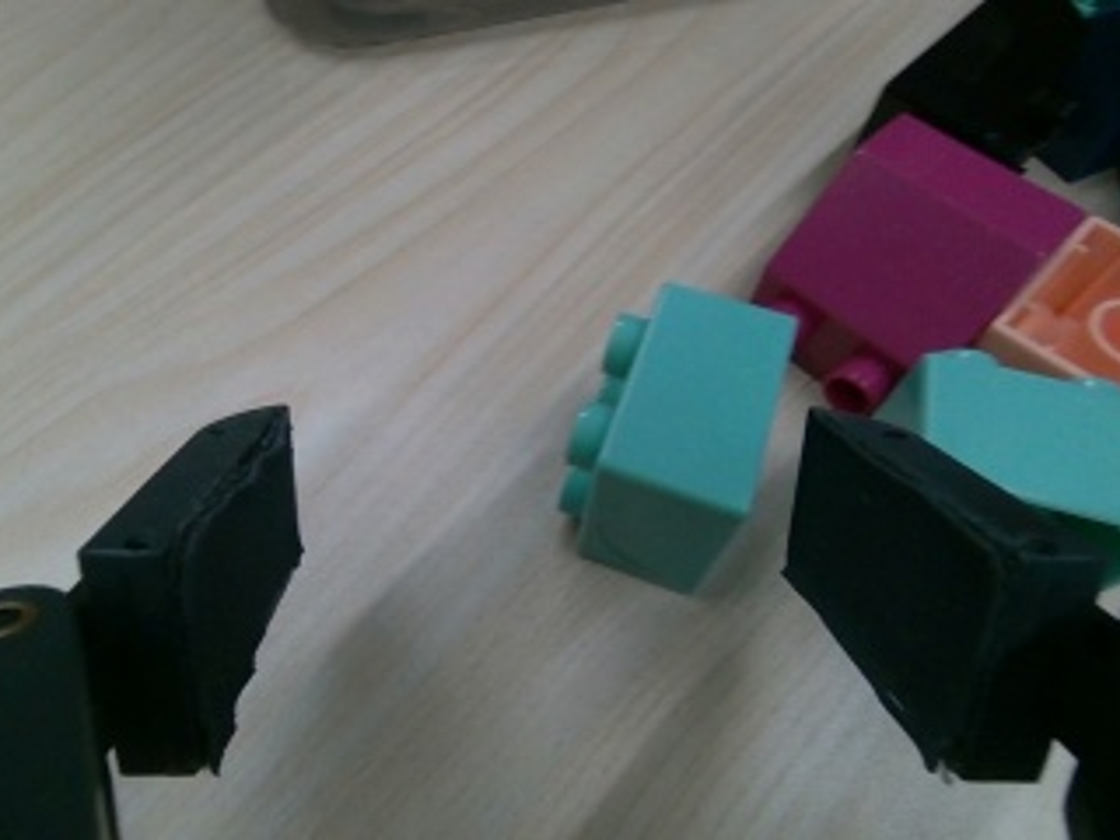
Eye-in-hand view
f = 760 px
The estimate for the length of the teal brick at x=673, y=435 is 0.043 m.
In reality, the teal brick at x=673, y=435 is 0.024 m wide.
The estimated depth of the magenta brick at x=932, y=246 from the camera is 0.115 m.
